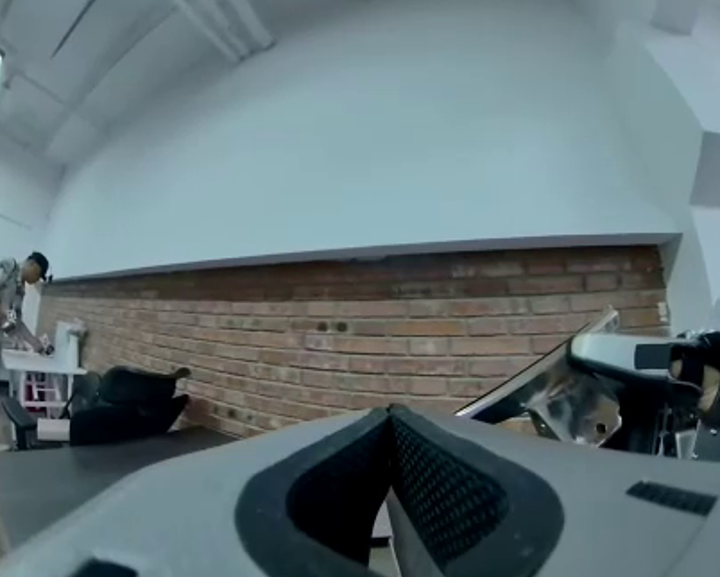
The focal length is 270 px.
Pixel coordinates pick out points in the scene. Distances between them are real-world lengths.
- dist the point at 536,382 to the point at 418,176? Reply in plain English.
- As the crow flies, the point at 536,382 to the point at 418,176 is 70.1 cm.
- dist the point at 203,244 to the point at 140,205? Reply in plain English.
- As the crow flies, the point at 203,244 to the point at 140,205 is 72.7 cm.
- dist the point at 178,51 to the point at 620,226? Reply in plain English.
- As the crow flies, the point at 178,51 to the point at 620,226 is 273.0 cm.
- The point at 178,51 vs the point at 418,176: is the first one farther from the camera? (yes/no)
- Yes.
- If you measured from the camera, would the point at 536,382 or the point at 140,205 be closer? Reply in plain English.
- Comparing the point at 536,382 with the point at 140,205, the nearer to the camera is the point at 536,382.
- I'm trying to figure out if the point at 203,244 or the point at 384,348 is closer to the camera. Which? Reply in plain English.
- Of the two, the point at 203,244 and the point at 384,348, the one nearest the camera is the point at 384,348.
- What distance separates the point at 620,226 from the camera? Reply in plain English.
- In camera coordinates, the point at 620,226 has a depth of 54.1 cm.
